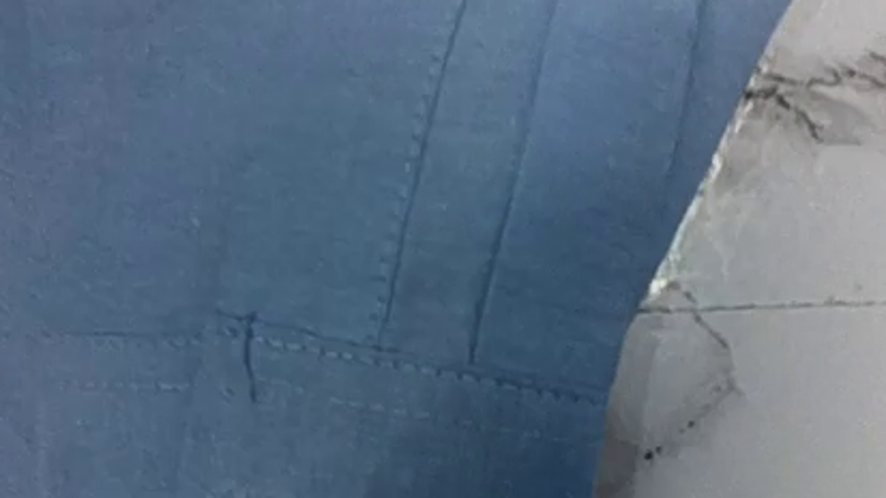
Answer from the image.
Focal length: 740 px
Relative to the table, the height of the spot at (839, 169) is 0.0 inches.
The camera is 4.5 inches above the table.
